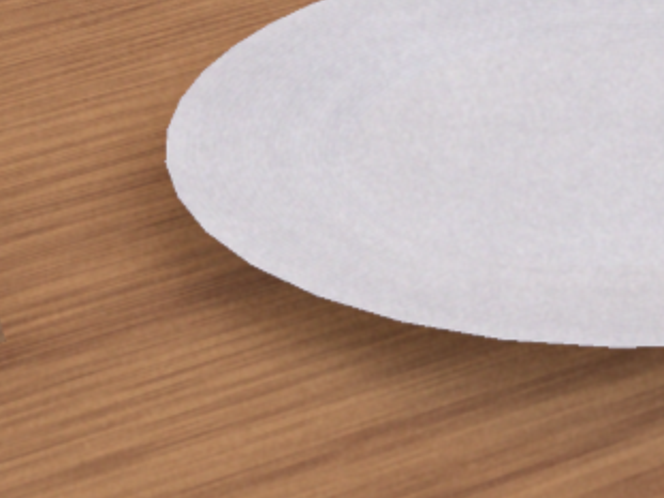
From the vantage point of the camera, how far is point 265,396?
259 mm

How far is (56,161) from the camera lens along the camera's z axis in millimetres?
375

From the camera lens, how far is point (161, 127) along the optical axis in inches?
15.32

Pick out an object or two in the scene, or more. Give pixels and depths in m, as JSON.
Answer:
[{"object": "plate", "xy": [652, 144], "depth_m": 0.332}]

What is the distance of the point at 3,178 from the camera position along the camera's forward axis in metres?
0.369

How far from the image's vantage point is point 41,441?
0.831 ft

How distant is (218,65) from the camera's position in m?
0.378
